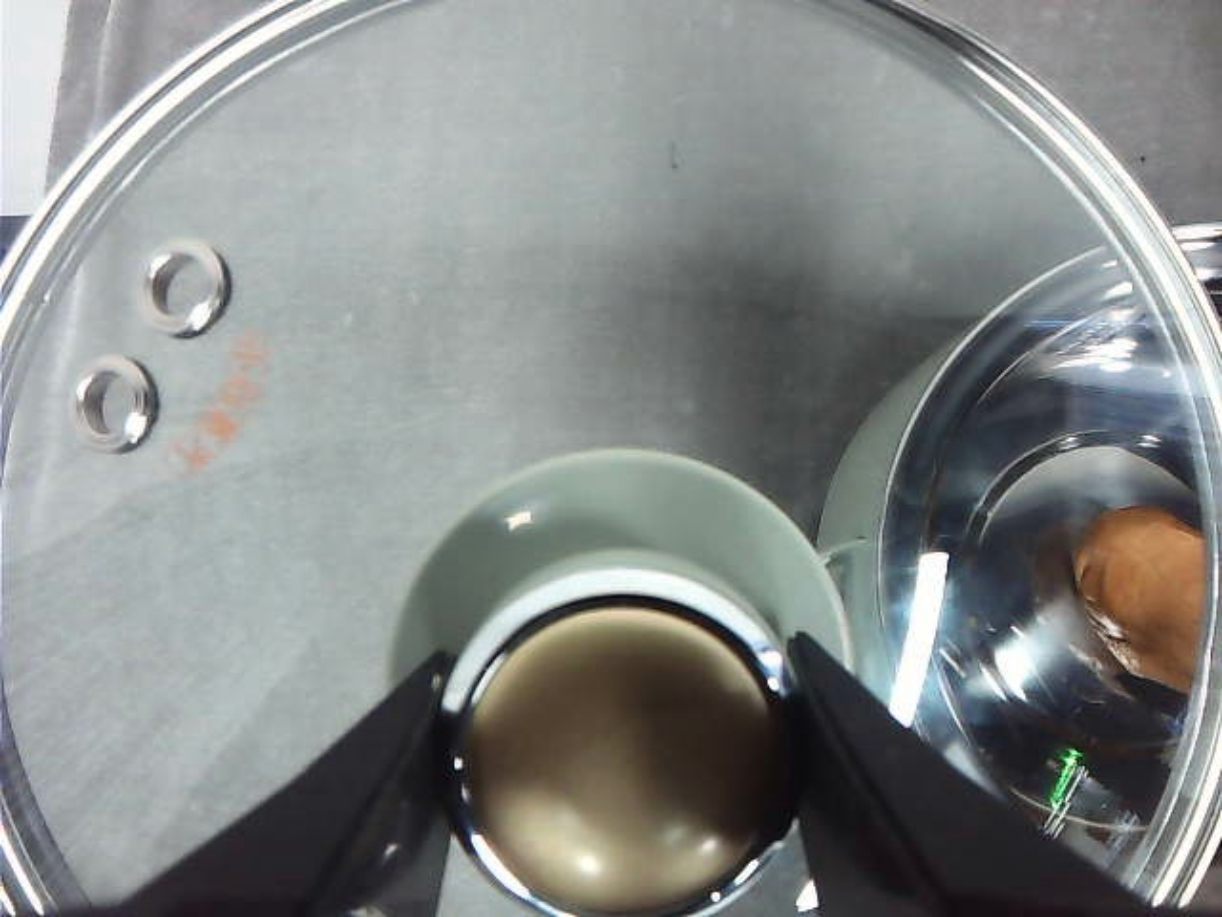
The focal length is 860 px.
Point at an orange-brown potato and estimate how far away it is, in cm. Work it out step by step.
Pixel: (1138, 562)
Edges: (1126, 667), (1150, 506)
Size in the image = sqrt((1150 - 1126)^2 + (667 - 506)^2) = 163 px
Physical size: about 6.2 cm
Distance from the camera = focal length * physical size / size in the image = 860 * 6.2 / 163 = 32.7 cm
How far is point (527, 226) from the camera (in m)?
0.47
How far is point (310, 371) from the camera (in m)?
0.47
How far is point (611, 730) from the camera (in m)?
0.10
